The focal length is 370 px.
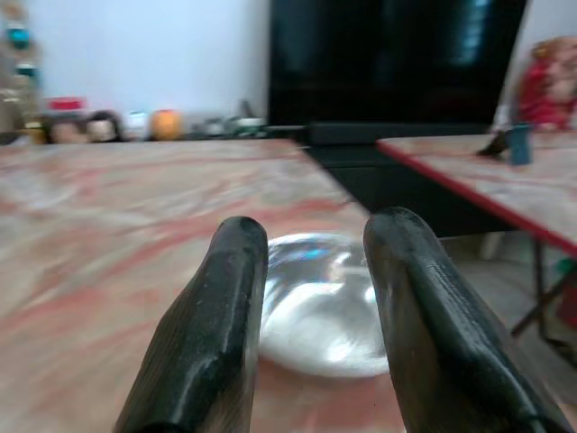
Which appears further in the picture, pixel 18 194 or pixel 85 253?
pixel 18 194

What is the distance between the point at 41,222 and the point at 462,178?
0.63 metres

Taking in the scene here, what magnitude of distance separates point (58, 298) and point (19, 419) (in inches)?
4.47

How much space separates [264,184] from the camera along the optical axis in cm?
56.0

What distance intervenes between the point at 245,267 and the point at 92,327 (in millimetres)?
255

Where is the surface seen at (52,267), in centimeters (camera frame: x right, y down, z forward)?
(-22.5, 4.7, 34.1)

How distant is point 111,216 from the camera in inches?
17.27

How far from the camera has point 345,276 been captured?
299 millimetres

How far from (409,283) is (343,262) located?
237 millimetres

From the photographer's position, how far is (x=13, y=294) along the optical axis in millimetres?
304

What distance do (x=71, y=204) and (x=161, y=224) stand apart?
13.9 cm

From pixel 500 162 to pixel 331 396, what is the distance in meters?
0.69

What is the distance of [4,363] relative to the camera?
0.790 feet

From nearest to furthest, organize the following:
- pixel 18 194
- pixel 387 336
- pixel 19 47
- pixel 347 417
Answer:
1. pixel 387 336
2. pixel 347 417
3. pixel 18 194
4. pixel 19 47

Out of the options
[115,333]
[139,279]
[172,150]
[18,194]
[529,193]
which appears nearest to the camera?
[115,333]

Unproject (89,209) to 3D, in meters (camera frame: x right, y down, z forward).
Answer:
(-0.253, -0.009, 0.454)

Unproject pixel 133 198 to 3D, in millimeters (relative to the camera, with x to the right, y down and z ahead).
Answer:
(-214, -26, 494)

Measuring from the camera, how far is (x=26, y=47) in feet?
3.77

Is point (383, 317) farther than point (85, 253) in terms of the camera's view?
No

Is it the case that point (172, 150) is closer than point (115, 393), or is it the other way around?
point (115, 393)

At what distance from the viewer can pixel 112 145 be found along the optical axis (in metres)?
0.80

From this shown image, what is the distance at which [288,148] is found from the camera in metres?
0.80

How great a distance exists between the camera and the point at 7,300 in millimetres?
296
